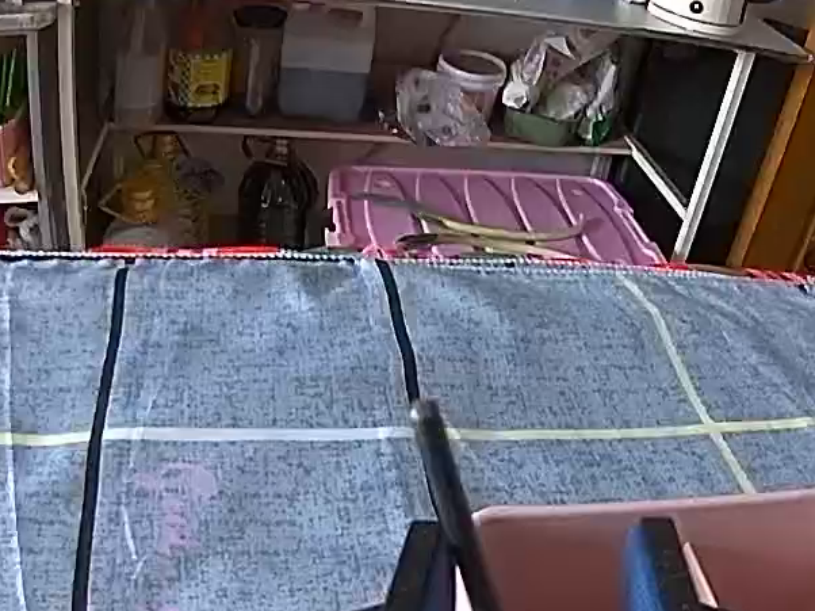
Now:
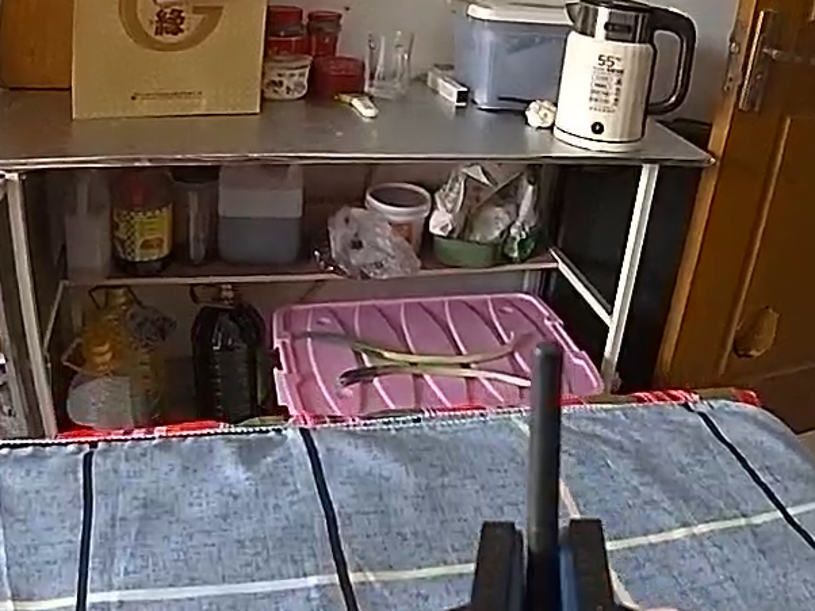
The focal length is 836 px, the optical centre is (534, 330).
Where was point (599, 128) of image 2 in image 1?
[697, 7]
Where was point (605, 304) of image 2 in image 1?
[680, 195]
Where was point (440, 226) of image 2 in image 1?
[514, 98]
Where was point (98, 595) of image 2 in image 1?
[117, 431]
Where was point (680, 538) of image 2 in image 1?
[803, 428]
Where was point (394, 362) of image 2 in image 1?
[455, 231]
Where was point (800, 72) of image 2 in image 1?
out of view
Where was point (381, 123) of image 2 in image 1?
out of view
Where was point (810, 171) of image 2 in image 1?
out of view
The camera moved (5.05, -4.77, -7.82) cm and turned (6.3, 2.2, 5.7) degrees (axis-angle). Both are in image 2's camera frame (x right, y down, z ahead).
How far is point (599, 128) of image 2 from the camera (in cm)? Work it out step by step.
Match in image 1: (697, 7)
Lens distortion: too large to triangulate
Depth by eye ≈ 128.5 cm
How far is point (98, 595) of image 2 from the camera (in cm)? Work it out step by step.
Match in image 1: (117, 431)
Lens distortion: too large to triangulate
Depth by eye ≈ 42.4 cm
